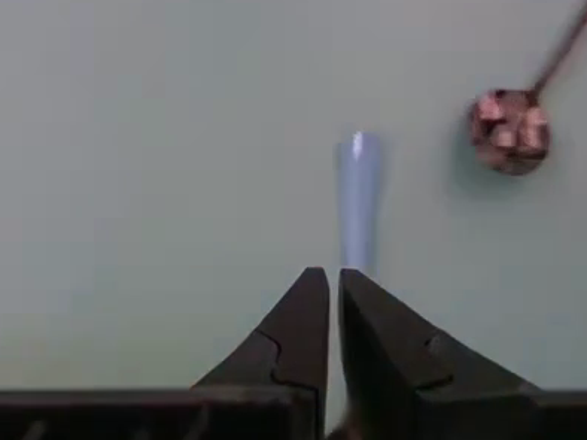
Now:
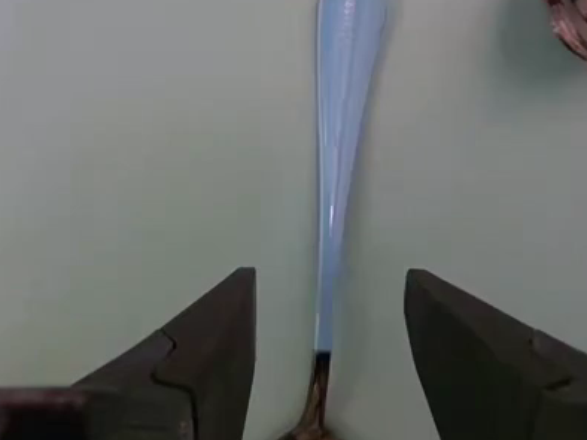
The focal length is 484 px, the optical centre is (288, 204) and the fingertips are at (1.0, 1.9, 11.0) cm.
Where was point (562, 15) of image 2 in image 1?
[484, 149]
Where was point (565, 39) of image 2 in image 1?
[488, 163]
